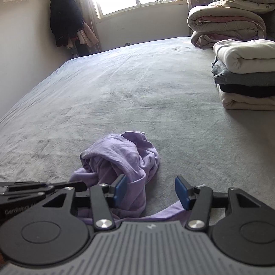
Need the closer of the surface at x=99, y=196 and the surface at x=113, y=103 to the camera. surface at x=99, y=196
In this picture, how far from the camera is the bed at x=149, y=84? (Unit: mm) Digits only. 526
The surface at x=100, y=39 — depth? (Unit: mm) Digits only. 2316
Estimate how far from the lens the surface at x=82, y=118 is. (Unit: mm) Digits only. 473
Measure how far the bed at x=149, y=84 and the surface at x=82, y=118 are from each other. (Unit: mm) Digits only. 254
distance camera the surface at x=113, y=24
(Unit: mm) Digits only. 2101
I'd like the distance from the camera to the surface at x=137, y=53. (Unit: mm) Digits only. 981
